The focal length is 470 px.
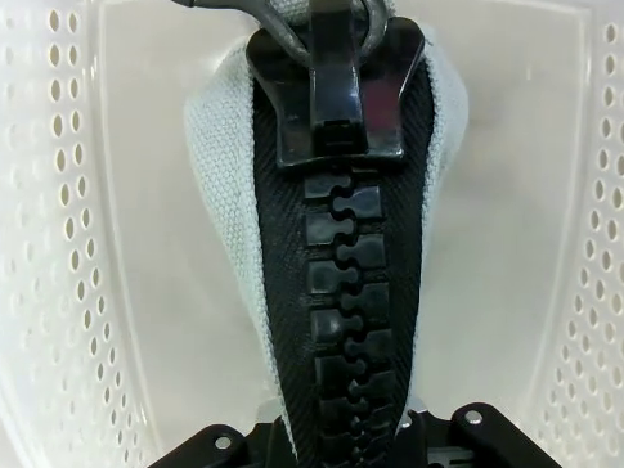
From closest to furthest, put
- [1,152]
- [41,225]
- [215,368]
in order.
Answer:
[1,152]
[41,225]
[215,368]

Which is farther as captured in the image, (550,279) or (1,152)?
(550,279)

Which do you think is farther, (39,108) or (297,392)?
(39,108)

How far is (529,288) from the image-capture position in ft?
0.586

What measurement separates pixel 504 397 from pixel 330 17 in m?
0.188

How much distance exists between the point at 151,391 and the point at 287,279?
0.157 metres

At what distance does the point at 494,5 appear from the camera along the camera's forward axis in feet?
0.480

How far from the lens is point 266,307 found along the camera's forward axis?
0.079 metres

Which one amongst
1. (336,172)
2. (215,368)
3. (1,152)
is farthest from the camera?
(215,368)

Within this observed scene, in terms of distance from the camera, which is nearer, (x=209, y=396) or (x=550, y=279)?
(x=550, y=279)

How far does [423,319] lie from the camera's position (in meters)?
0.185

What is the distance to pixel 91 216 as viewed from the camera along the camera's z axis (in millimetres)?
165

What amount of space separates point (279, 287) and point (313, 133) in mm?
25

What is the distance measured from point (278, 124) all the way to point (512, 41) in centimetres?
12.1

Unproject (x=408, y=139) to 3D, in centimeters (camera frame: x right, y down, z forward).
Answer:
(1.6, -1.6, 7.7)

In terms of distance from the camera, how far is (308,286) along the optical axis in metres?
0.073

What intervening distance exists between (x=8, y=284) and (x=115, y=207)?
0.200ft

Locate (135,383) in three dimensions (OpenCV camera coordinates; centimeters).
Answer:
(-8.1, 6.8, 19.7)

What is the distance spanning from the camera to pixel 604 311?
0.145m

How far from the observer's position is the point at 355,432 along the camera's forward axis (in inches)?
3.02

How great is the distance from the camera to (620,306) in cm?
13.7

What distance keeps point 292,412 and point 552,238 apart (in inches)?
5.47

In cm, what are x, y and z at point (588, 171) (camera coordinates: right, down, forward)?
(10.3, -2.4, 15.3)
